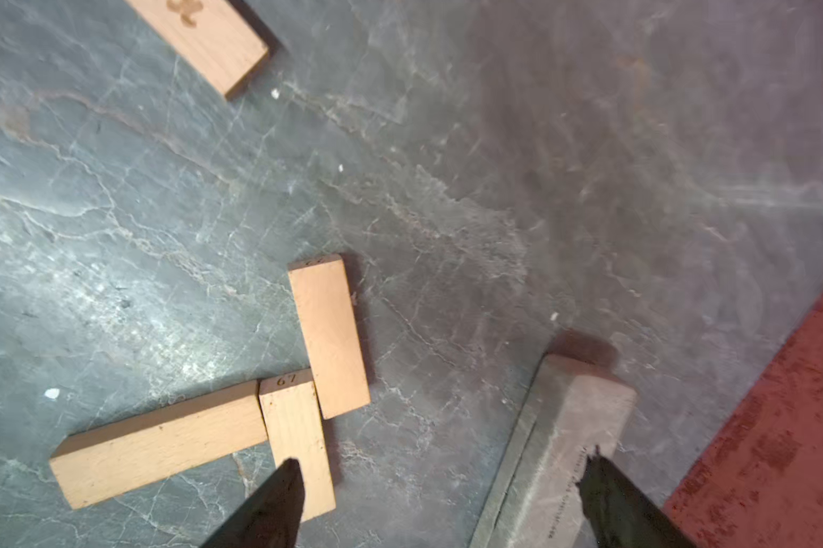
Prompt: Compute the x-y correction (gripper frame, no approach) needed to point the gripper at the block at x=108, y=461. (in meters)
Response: It's 0.138 meters to the left and 0.040 meters down in the gripper's frame.

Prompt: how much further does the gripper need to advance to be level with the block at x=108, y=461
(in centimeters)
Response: 3.7 centimeters along the approach axis.

